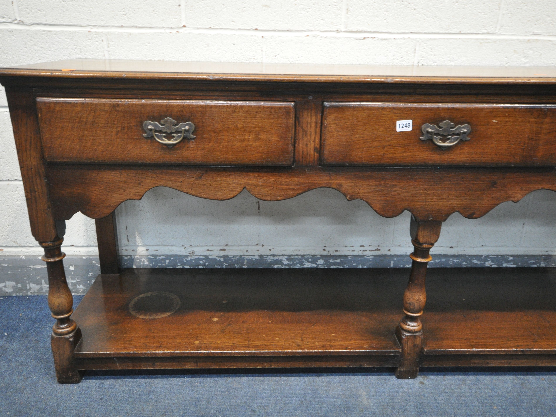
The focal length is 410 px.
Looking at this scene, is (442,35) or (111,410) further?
(442,35)

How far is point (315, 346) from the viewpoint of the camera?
1216 millimetres

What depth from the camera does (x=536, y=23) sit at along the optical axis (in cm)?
149

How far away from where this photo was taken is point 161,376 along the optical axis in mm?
1258

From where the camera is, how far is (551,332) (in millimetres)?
1298

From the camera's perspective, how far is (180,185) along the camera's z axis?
41.1 inches

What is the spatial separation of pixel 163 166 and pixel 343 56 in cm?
84

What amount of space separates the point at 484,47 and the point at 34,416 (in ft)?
6.08

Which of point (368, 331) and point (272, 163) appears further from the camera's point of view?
point (368, 331)

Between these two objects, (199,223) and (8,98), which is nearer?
(8,98)

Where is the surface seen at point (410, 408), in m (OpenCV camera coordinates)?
(0.37, 0.55, 1.15)

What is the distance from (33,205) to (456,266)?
1.58 m

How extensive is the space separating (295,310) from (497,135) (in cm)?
81

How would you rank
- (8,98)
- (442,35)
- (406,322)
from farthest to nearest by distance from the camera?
(442,35) > (406,322) > (8,98)

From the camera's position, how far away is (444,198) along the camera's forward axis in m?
1.07

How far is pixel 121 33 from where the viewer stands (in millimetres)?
1463

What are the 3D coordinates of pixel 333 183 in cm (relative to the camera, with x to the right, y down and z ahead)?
(14, -6, 105)

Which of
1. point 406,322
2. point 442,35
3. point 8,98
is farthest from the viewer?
point 442,35

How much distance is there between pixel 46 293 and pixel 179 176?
3.55ft

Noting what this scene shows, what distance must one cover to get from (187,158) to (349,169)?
0.40 meters

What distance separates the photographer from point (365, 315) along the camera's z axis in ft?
4.52

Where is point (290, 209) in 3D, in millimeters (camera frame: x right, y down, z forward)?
(50, 3, 1675)

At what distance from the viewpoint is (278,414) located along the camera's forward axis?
112cm
